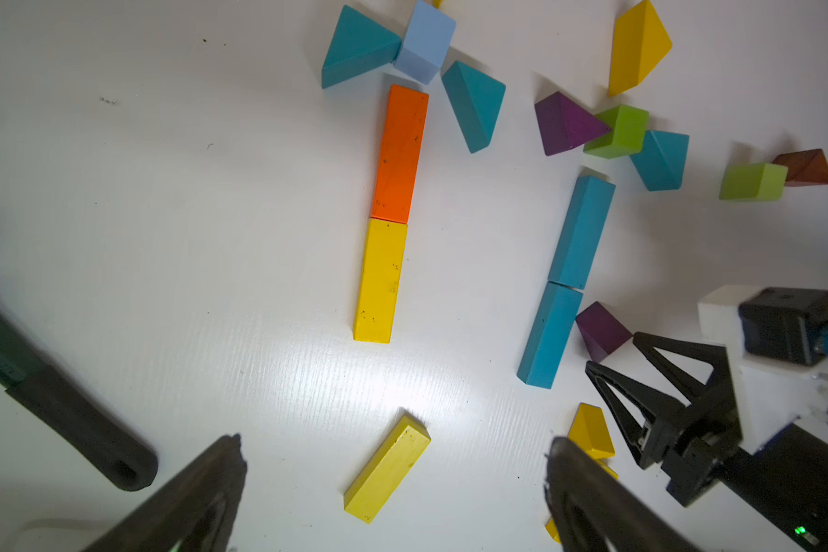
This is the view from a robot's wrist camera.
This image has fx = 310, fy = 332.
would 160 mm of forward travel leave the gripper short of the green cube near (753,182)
Yes
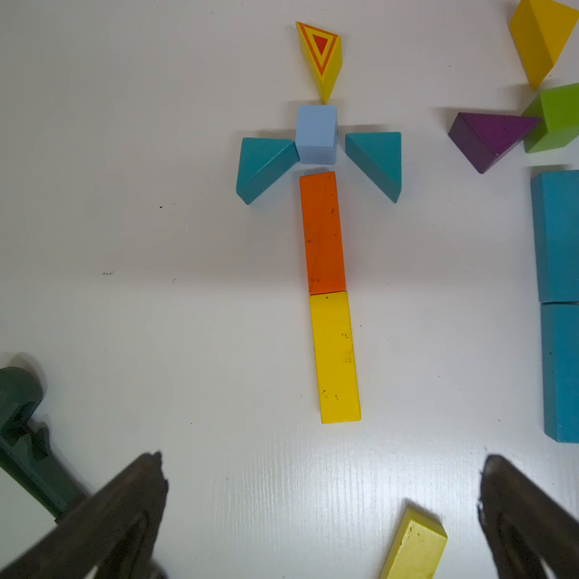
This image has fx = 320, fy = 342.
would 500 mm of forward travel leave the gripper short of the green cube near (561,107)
No
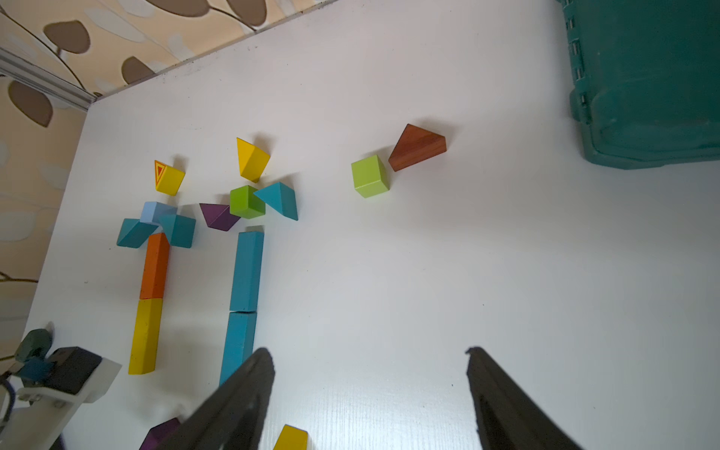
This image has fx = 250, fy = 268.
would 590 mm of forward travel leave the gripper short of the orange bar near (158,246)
No
